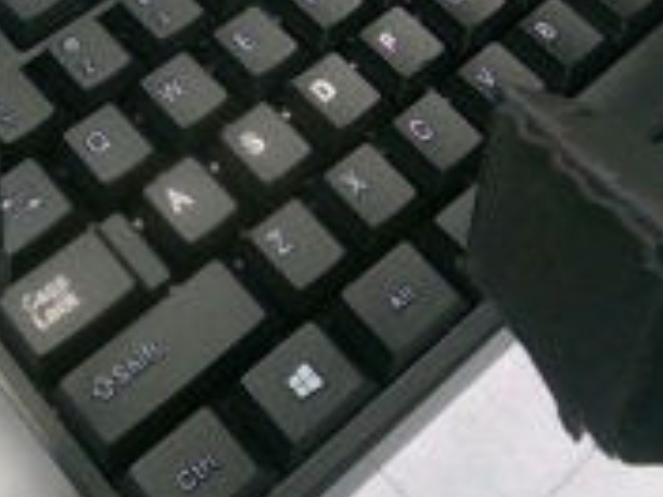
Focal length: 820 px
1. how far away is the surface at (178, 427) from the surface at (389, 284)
4.5 centimeters
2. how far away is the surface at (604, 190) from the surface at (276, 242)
7.1 centimeters
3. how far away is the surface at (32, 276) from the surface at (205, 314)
3.2 centimeters
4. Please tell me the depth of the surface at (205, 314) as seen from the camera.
14.3 centimeters
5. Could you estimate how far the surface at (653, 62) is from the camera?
18.2 centimeters
